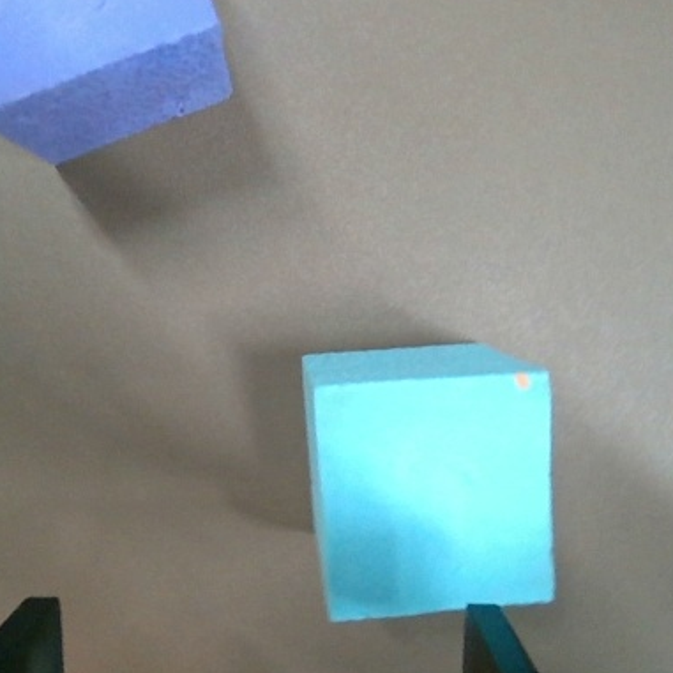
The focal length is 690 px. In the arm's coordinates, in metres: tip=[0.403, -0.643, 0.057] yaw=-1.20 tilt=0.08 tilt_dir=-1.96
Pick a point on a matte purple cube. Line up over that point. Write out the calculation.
Matte purple cube: pixel (73, 39)
Where the gripper would land: (264, 534)
Gap right in the image ≈ -0.037 m
Gap up in the image ≈ 0.137 m
Image right, in the arm's axes = (cos(yaw), sin(yaw)) = (cos(-1.20), sin(-1.20)) = (0.362, -0.932)
Image up, in the arm's axes = (-sin(yaw), cos(yaw)) = (0.932, 0.362)
Move = gap right × image right + gap up × image up = -0.037 × (0.362, -0.932) + 0.137 × (0.932, 0.362) = (0.114, 0.084) m
New position = tip + move = (0.403, -0.643) + (0.114, 0.084) = (0.517, -0.559) m
Length of the move = √(0.114² + 0.084²) = 0.142 m
Already lined up (within 0.02 m)? 0.142 ≥ 0.02, so no
